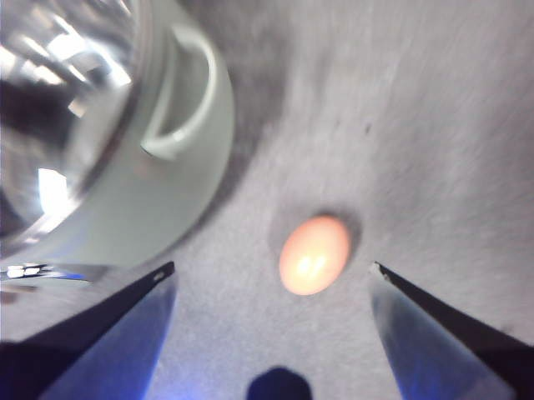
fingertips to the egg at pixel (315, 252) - 12.4 cm
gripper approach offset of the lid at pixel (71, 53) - 22.8 cm
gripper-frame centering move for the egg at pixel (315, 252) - Right 2.9 cm and down 5.3 cm
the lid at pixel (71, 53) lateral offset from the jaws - Left 17.1 cm
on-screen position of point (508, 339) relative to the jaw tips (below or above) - Below
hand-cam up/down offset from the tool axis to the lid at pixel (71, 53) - Up 7.1 cm
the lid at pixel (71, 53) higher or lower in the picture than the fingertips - Higher
